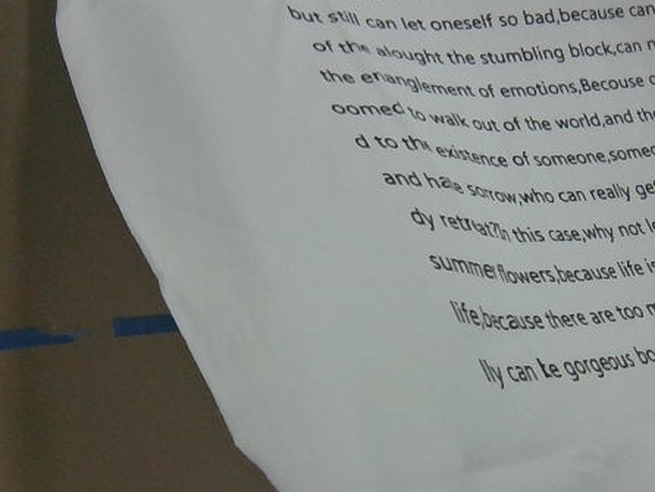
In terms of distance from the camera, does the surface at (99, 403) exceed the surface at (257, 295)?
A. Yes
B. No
A.
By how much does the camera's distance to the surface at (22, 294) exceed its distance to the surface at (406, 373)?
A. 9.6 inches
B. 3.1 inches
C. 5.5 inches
B.
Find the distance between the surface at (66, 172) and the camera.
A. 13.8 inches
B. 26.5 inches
A.
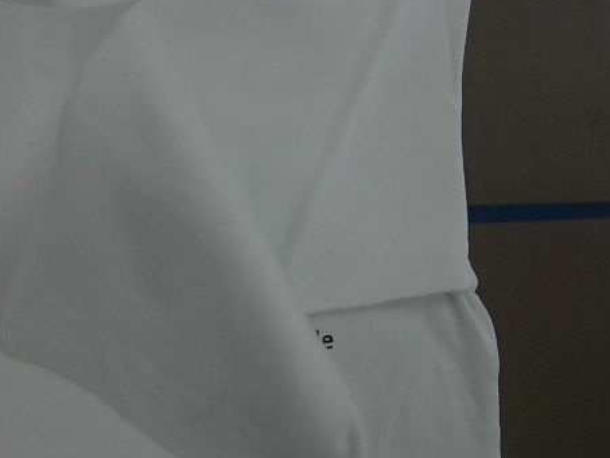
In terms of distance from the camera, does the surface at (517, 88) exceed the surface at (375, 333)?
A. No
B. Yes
B.
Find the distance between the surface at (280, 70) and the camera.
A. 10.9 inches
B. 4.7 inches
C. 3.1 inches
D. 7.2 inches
A.
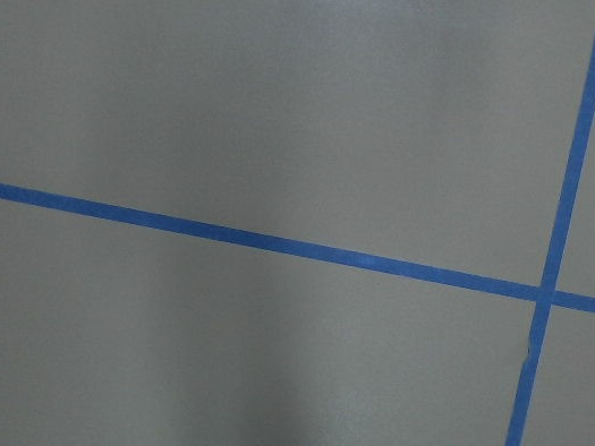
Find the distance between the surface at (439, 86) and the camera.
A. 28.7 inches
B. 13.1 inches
B.
